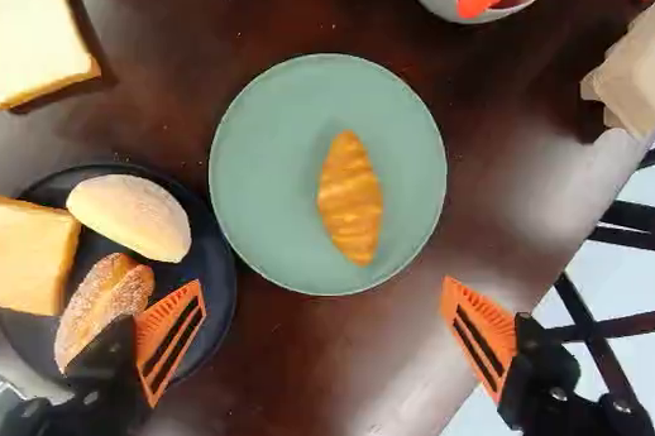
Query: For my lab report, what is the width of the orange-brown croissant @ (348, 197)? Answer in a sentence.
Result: Edge to edge, the orange-brown croissant @ (348, 197) spans 6.6 cm.
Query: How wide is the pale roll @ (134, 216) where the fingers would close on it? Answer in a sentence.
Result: From the image, the width of the pale roll @ (134, 216) is estimated at 6.5 cm.
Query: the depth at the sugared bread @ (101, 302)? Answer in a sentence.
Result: From the lens, the sugared bread @ (101, 302) is about 27.9 cm away.
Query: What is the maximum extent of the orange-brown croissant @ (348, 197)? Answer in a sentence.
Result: The estimate for the length of the orange-brown croissant @ (348, 197) is 13.6 cm.
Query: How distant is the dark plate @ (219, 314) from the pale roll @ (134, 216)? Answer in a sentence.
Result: The distance of the pale roll @ (134, 216) from the dark plate @ (219, 314) is about 13.8 cm.
